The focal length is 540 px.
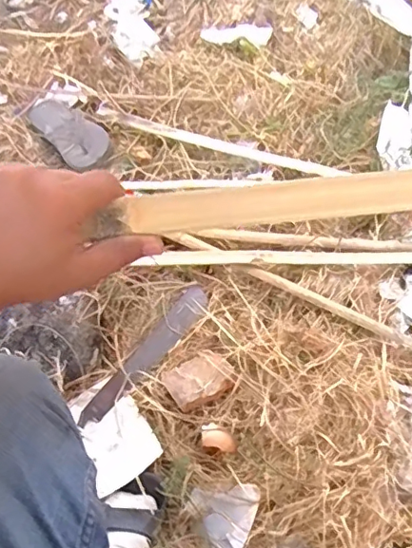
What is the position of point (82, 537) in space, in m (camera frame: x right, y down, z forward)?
(-0.095, 0.202, 0.406)

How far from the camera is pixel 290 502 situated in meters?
0.699

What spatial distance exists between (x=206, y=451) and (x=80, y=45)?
1034mm

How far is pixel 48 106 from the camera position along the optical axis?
4.116 feet

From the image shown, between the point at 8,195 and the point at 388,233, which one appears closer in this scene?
the point at 8,195

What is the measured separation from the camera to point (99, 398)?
2.710ft

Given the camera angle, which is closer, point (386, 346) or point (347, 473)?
point (347, 473)

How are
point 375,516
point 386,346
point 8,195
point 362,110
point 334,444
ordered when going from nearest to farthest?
1. point 8,195
2. point 375,516
3. point 334,444
4. point 386,346
5. point 362,110

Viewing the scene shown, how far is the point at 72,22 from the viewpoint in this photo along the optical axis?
4.683ft

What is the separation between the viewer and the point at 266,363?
813 millimetres

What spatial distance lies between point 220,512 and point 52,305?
0.405 m

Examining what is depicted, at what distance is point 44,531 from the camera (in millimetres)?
387

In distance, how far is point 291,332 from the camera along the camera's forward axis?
0.842 metres

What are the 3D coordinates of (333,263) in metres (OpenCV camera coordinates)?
(0.216, -0.017, 0.916)

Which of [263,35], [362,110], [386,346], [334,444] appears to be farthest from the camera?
[263,35]

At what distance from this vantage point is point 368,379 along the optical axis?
2.560ft

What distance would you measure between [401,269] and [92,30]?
94.6cm

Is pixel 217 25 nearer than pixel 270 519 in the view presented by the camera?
No

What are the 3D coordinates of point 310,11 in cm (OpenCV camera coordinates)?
(24.1, -59.9, 129.1)

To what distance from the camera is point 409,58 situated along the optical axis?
1.196 m

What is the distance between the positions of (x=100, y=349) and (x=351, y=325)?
1.288 feet

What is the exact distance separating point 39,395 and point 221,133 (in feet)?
2.821

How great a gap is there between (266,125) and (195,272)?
398 millimetres
